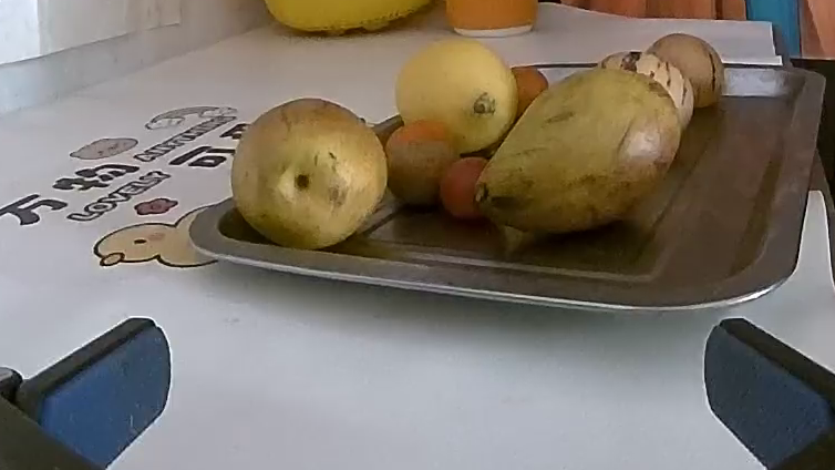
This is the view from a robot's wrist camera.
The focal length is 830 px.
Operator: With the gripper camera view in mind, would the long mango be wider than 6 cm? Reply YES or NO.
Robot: NO
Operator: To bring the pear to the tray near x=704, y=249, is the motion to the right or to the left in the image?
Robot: right
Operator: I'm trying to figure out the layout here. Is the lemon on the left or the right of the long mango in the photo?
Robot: left
